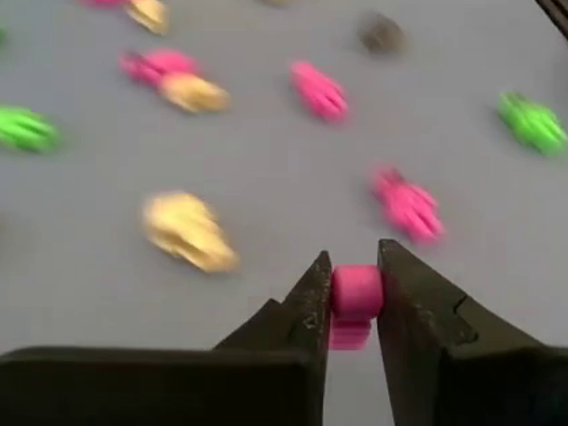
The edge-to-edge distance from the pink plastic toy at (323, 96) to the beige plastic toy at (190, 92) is 33 mm.
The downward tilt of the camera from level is 57 degrees.
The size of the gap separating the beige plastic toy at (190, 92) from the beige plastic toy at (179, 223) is 54 mm.
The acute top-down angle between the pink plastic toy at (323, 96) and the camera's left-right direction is 57 degrees.
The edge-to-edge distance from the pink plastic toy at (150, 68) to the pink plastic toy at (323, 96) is 50 mm.
